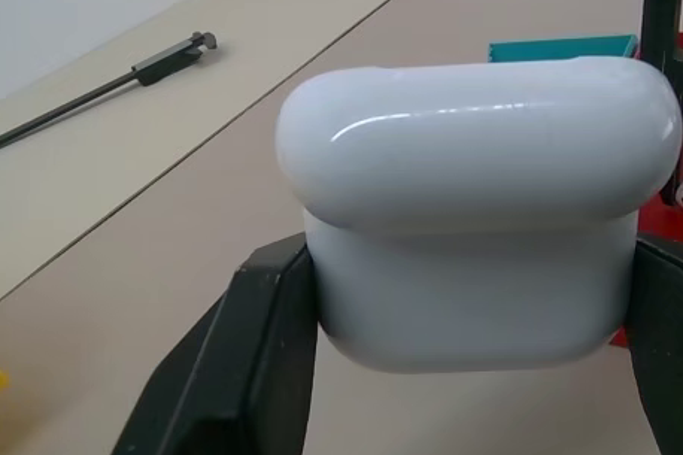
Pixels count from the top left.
<question>How broad is the glossy white pebble-shaped case (centimetres)?</question>
<answer>~4.6 cm</answer>
